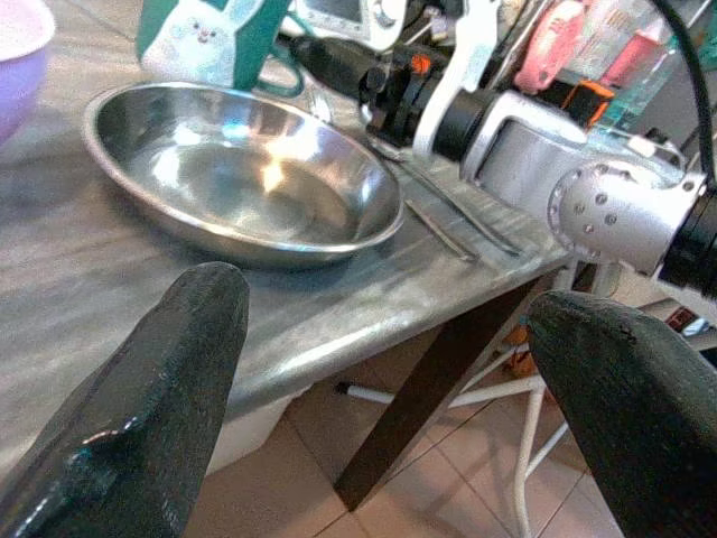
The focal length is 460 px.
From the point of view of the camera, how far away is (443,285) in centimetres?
26.3

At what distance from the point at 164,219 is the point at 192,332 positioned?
0.125 meters

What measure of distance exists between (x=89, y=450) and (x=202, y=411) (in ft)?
0.074

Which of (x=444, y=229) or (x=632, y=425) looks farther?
(x=444, y=229)

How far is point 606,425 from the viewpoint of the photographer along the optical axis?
2.97 inches

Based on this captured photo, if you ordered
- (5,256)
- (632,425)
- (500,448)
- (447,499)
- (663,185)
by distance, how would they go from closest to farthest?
1. (632,425)
2. (5,256)
3. (663,185)
4. (447,499)
5. (500,448)

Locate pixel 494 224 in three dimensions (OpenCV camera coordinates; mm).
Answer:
(106, -35, 359)

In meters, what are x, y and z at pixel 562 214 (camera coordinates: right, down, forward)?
(0.114, -0.030, 0.255)

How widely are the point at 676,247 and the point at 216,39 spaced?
27.7cm

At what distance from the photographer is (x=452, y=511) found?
1004 mm

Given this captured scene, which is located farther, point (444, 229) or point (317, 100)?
point (317, 100)

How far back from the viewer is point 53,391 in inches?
5.33

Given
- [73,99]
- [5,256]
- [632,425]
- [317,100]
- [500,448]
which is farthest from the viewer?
[500,448]

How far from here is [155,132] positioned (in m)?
0.243

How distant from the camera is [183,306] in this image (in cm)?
7.6

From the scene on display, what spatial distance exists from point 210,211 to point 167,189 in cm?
2.3

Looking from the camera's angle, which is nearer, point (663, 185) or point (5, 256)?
point (5, 256)

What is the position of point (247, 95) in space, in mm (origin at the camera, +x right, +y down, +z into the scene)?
(-72, -109, 284)

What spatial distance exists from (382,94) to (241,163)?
3.79 inches

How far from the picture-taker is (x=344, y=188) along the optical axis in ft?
0.929

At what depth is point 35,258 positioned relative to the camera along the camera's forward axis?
0.557 feet

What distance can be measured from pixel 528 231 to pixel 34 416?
34.7 cm

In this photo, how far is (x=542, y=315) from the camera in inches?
3.82
